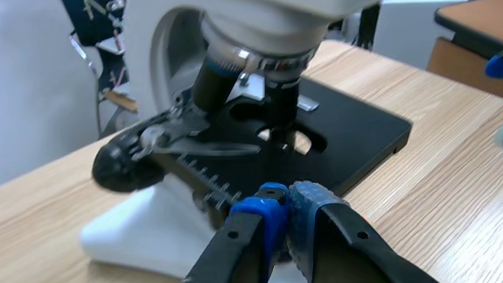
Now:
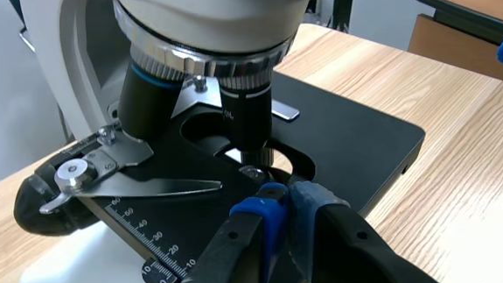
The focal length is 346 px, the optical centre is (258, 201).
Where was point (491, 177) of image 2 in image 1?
[487, 182]
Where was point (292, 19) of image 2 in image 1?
[318, 34]
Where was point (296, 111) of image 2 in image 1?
[317, 103]
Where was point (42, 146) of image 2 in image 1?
[77, 140]
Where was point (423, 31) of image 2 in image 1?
[442, 53]
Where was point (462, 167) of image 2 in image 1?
[462, 172]
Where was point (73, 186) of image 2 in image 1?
[154, 144]
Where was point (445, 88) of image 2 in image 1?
[454, 103]
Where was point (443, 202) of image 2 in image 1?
[442, 200]
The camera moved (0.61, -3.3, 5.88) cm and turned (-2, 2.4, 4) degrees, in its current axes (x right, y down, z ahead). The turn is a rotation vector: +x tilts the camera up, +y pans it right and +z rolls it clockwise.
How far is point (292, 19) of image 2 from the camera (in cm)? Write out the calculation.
In image 1: (318, 34)
Lens distortion: small
Without the rotation = (318, 34) rotated by (2, -2.4, -4) degrees = (292, 17)
Disparity in y = 17 - 19 = -2 px, too small to triangulate
Estimated depth ≈ 11.8 cm
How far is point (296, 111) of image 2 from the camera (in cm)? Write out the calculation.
In image 1: (317, 103)
Lens distortion: small
Without the rotation = (317, 103) rotated by (2, -2.4, -4) degrees = (295, 87)
Disparity in y = 87 - 111 = -24 px
Pixels from centre = 87 - 201 = -114 px
Depth = (focal length * move down - pixels from centre * move ahead) / disparity = (346 * (-3.3) - (-114) * 5.88) / (-24) = (-1141.8 - (-670.32)) / (-24) = -471.48 / (-24) = 19.6 cm
